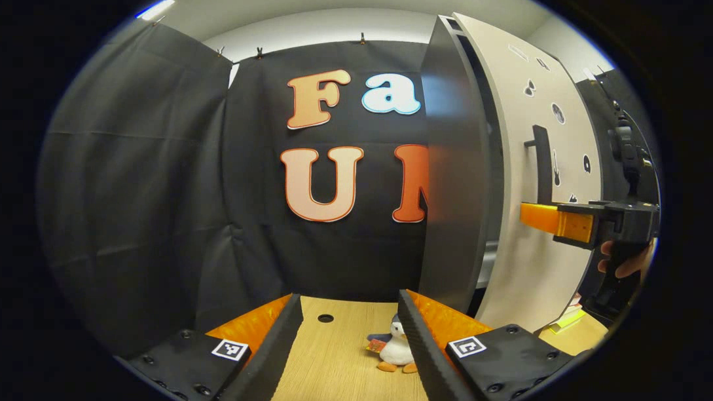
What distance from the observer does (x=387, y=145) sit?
0.751 metres

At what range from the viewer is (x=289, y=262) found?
823 mm

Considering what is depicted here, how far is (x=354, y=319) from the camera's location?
0.626 m

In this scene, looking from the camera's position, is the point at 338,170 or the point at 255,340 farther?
the point at 338,170

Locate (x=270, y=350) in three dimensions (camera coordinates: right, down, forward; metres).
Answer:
(-0.040, 0.083, 0.070)

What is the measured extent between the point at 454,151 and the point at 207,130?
0.891m

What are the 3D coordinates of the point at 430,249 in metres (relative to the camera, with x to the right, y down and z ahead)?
(0.211, 0.156, 0.555)

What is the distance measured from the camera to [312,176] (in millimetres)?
781

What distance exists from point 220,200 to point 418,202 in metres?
0.778

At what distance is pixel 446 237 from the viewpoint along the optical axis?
1.405 feet

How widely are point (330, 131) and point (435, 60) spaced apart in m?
0.497

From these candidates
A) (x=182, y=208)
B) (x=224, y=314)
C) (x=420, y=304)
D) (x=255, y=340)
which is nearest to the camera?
(x=255, y=340)

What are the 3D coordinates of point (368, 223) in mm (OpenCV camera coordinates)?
(46, 98, 768)

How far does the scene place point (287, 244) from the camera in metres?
0.816

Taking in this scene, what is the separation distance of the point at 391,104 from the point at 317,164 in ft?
1.329

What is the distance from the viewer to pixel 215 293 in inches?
24.72

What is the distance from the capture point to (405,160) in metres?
0.730

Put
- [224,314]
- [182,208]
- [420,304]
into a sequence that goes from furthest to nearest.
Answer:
1. [224,314]
2. [182,208]
3. [420,304]

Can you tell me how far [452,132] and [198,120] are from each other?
0.888 meters

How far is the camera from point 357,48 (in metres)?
0.774

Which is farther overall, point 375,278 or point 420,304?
point 375,278

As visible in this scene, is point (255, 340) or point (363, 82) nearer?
point (255, 340)

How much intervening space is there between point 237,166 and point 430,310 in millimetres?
888
